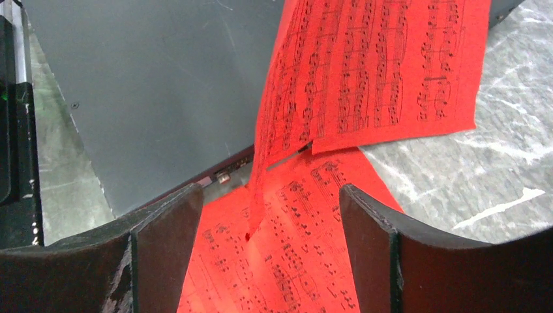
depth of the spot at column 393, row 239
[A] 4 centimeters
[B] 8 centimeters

B

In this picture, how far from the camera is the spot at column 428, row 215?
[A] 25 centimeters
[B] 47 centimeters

A

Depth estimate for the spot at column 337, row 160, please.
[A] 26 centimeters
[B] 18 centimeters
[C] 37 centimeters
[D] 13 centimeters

A

